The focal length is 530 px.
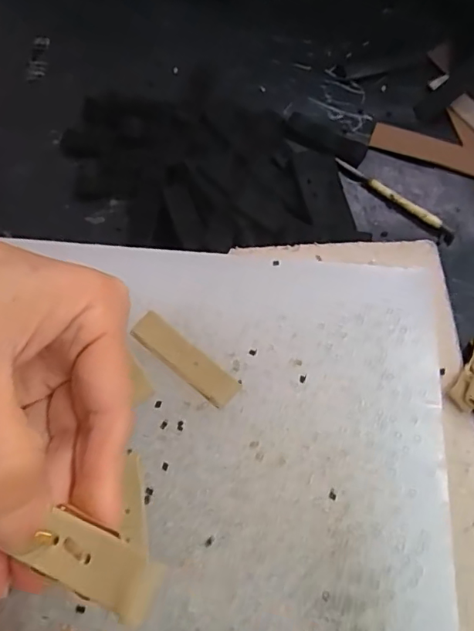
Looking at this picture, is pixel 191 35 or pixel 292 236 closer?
pixel 292 236

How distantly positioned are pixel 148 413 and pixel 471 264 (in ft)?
0.739

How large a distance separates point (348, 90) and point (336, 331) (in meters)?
0.213

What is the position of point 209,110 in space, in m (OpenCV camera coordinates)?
(-0.019, -0.144, 0.374)

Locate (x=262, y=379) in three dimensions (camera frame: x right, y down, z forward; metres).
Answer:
(0.013, 0.032, 0.262)

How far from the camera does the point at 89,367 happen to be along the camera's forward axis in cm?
16.3

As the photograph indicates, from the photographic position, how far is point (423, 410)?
25.6cm

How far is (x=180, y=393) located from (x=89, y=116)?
21.6cm

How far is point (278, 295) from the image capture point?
0.923 feet

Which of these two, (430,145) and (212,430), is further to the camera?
(430,145)

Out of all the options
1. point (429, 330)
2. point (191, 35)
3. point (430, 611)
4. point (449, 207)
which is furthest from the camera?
point (191, 35)

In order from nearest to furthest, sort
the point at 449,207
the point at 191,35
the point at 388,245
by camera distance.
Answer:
the point at 388,245
the point at 449,207
the point at 191,35

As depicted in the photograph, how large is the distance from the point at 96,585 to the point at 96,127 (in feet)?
0.995

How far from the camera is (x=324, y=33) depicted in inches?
16.29

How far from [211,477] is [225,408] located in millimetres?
32

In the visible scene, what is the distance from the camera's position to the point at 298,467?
9.72 inches

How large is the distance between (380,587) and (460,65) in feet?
1.162

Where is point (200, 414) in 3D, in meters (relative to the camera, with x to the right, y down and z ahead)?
(-0.017, 0.047, 0.255)

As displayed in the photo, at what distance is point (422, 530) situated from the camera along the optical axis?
0.236m

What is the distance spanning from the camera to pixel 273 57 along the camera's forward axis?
40.3 centimetres

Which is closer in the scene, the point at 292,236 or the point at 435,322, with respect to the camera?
the point at 435,322

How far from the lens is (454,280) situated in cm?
33.5

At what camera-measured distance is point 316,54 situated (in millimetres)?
406
